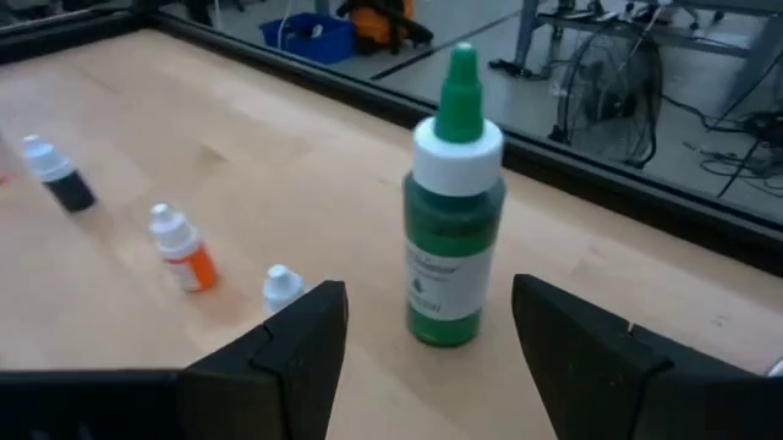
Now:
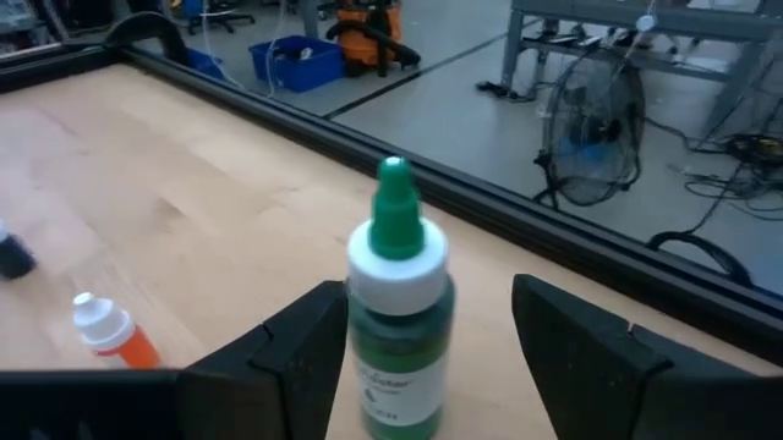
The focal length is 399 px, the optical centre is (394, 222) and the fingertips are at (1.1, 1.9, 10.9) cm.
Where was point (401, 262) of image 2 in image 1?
[462, 145]
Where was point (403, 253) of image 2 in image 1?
[463, 138]
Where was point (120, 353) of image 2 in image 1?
[188, 263]
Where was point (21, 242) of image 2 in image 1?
[84, 177]
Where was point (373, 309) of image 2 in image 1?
[430, 190]
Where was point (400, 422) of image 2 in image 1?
[442, 316]
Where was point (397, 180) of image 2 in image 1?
[462, 64]
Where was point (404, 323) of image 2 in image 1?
[457, 206]
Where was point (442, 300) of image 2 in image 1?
[493, 190]
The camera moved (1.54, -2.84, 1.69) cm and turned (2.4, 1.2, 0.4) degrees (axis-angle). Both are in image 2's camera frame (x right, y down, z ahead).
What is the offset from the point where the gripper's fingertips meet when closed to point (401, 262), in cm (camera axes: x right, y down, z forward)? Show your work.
Same point in image 1: (462, 145)
Lens distortion: small
Without the rotation = (462, 145) rotated by (-2.4, -1.2, -0.4) degrees = (452, 162)
Disparity in y = 162 - 262 = -100 px
Pixels from centre = 162 - 222 = -60 px
Depth = (focal length * move down - pixels from centre * move ahead) / disparity = (399 * (-2.84) - (-60) * 1.69) / (-100) = (-1133.16 - (-101.4)) / (-100) = -1031.76 / (-100) = 10.3 cm
Right of the camera = (x - centre x) * depth / focal length = (401 - 394) * 10.3 / 399 = 0.2 cm
Down from the camera = (y - centre y) * depth / focal length = (262 - 222) * 10.3 / 399 = 1.0 cm
From the fingertips = (right, down, depth) - fingertips = (0.2, 1.0, 10.3) - (1.1, 1.9, 10.9) = (-0.9, -0.9, -0.6) cm
Is that point where the fingertips would close? yes
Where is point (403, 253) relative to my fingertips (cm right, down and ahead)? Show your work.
Same point in image 1: (463, 138)
Lens distortion: small
Without the rotation = (463, 138) rotated by (-2.4, -1.2, -0.4) degrees = (453, 155)
Disparity in y = 155 - 253 = -98 px
Pixels from centre = 155 - 222 = -67 px
Depth = (focal length * move down - pixels from centre * move ahead) / disparity = (399 * (-2.84) - (-67) * 1.69) / (-98) = (-1133.16 - (-113.23)) / (-98) = -1019.93 / (-98) = 10.4 cm
Right of the camera = (x - centre x) * depth / focal length = (403 - 394) * 10.4 / 399 = 0.2 cm
Down from the camera = (y - centre y) * depth / focal length = (253 - 222) * 10.4 / 399 = 0.8 cm
From the fingertips = (right, down, depth) - fingertips = (0.2, 0.8, 10.4) - (1.1, 1.9, 10.9) = (-0.9, -1.1, -0.5) cm
Is that point where the fingertips would close? maybe
